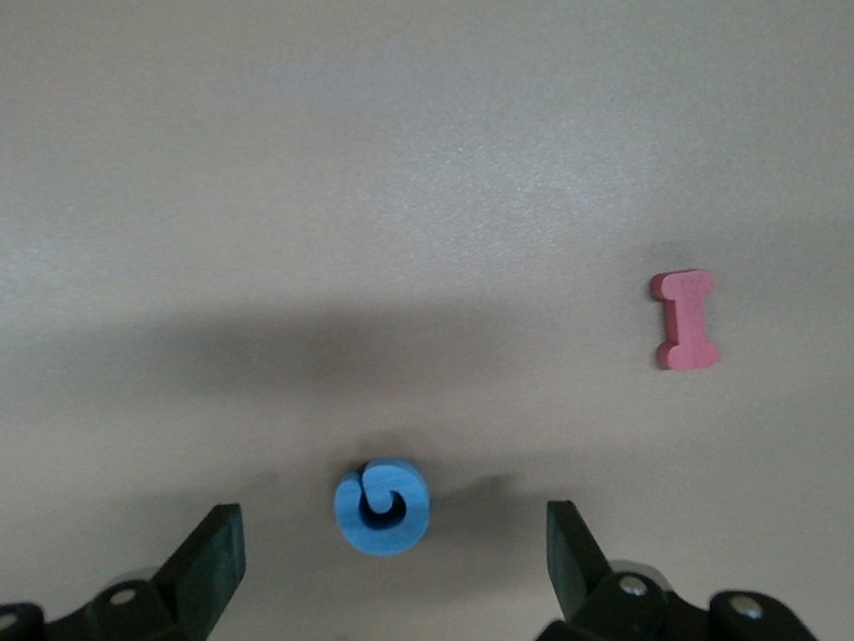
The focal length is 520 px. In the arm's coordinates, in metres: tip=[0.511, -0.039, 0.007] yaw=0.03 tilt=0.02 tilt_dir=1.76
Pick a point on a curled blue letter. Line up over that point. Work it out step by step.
Curled blue letter: at (380, 508)
Where the gripper would land: (396, 503)
Error right in the picture ≈ -0.005 m
Error up in the picture ≈ -0.002 m
Picture right, in the arm's axes = (cos(yaw), sin(yaw)) = (cos(0.03), sin(0.03)) = (1.000, 0.030)
Picture up, in the arm's axes = (-sin(yaw), cos(yaw)) = (-0.030, 1.000)
Move = error right × picture right + error up × picture up = -0.005 × (1.000, 0.030) + (-0.002) × (-0.030, 1.000) = (-0.005, -0.002) m
Goal = tip + move = (0.511, -0.039) + (-0.005, -0.002) = (0.506, -0.041) m
Length of the move = √((-0.005)² + (-0.002)²) = 0.005 m
Lined up before the move (within 0.02 m)? 0.005 < 0.02, so yes
